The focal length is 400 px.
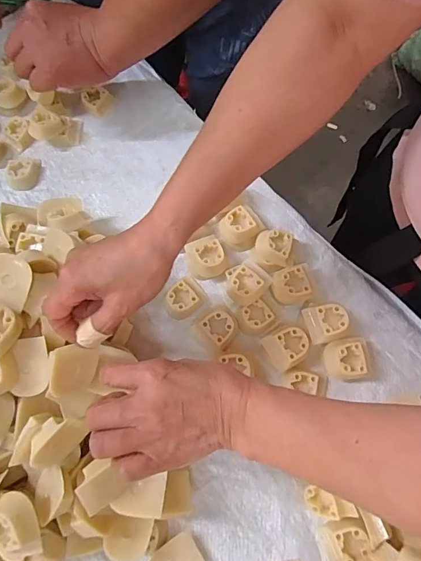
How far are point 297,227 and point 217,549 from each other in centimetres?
33.9

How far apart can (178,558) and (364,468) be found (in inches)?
9.27

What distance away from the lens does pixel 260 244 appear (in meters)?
0.454

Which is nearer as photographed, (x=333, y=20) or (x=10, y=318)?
(x=333, y=20)

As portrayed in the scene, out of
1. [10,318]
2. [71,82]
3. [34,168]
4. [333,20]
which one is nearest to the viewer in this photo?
[333,20]

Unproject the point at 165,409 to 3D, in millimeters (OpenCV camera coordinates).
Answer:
(-31, 87, 281)

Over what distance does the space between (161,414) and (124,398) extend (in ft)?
0.097

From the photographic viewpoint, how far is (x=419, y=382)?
1.411 feet

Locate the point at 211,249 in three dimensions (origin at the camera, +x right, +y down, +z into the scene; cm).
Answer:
(0.1, -3.6, 44.6)

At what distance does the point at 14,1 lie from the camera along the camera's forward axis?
55.9 cm

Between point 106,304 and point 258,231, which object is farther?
point 258,231

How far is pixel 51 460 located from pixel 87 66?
0.379 m

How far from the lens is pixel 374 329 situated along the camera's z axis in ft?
1.453

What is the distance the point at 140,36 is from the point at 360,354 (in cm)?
37.3

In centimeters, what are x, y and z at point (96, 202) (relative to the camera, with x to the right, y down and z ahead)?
(-14.3, -9.8, 48.9)

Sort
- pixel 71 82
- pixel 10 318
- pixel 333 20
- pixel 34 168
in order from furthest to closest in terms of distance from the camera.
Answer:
pixel 34 168
pixel 71 82
pixel 10 318
pixel 333 20

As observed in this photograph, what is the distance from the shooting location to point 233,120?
0.871ft

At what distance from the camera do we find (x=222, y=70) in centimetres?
57.8

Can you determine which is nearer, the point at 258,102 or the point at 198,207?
the point at 258,102

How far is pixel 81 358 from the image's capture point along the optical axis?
0.325m

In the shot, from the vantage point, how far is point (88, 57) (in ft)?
1.316

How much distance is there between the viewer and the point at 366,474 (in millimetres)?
231

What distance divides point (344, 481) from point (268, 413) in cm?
5.8
